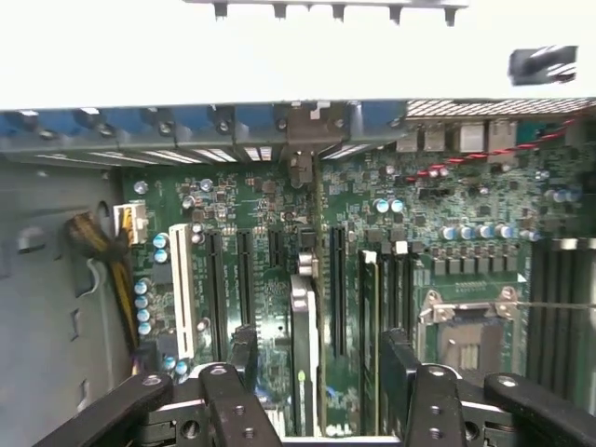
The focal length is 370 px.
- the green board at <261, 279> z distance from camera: 24.7 centimeters.
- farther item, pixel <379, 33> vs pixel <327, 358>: Pixel <327, 358>.
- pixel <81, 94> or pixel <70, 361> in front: Pixel <81, 94>.
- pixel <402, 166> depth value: 24.4 centimeters.
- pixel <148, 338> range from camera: 24.4 centimeters.
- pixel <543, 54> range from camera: 9.3 centimeters.
